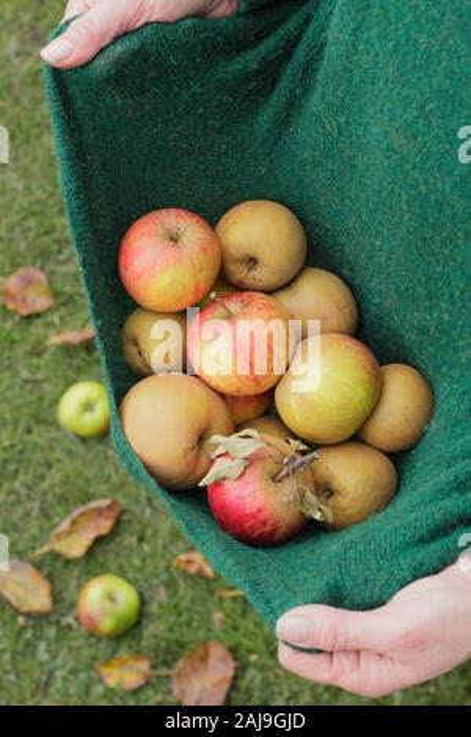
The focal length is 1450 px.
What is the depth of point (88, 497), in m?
1.33
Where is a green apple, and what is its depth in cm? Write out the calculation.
Pixel: (328, 389)
Opposite edges: (302, 436), (357, 341)
Apparent span = sqrt((357 - 302)^2 + (436 - 341)^2) = 110 px
Physical span: about 7.4 cm
Depth = focal length * physical span / apparent span = 1450 * 7.4 / 110 = 97.5 cm
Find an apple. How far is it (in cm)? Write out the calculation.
Pixel: (175, 427)
Opposite edges: (160, 375), (190, 488)
Apparent span = sqrt((190 - 160)^2 + (488 - 375)^2) = 117 px
Physical span: about 7.8 cm
Depth = focal length * physical span / apparent span = 1450 * 7.8 / 117 = 96.7 cm
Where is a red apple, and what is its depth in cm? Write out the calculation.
Pixel: (240, 344)
Opposite edges: (222, 392), (259, 294)
Apparent span = sqrt((259 - 222)^2 + (392 - 294)^2) = 105 px
Physical span: about 7.2 cm
Depth = focal length * physical span / apparent span = 1450 * 7.2 / 105 = 99.4 cm
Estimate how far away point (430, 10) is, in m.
0.90
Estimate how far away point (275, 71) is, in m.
1.00
